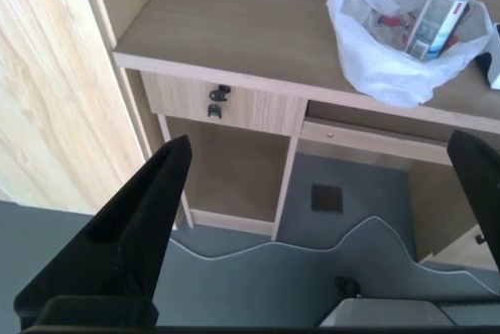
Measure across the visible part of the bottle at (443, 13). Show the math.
Actual span ≈ 5.3 cm
Endpoints: (424, 4), (457, 20)
Span in the image = √((457 − 424)² + (20 − 4)²) = 37 px
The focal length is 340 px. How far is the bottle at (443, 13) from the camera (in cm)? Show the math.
Distance from the camera = focal length × actual span ÷ span in the image = 340 × 5.3 ÷ 37 = 48.7 cm
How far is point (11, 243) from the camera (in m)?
0.99
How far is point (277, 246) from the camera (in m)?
1.09
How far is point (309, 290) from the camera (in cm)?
103.3
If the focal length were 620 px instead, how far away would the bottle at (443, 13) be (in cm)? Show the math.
Distance from the camera = focal length × actual span ÷ span in the image = 620 × 5.3 ÷ 37 = 88.8 cm
